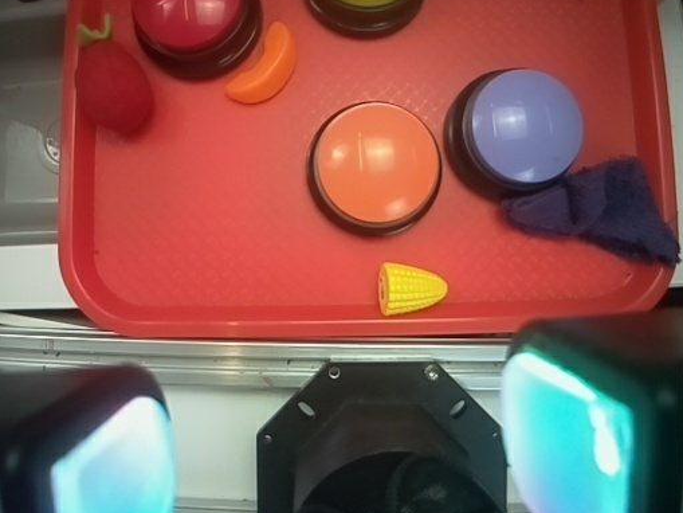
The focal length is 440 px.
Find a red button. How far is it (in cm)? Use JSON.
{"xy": [193, 3], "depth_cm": 26.3}
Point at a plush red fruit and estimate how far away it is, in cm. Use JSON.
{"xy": [114, 86], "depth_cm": 25.8}
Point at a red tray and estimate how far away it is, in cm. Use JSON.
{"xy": [203, 281], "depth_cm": 28.8}
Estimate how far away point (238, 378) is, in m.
0.284
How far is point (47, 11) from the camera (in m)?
0.305
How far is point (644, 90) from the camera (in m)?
0.297
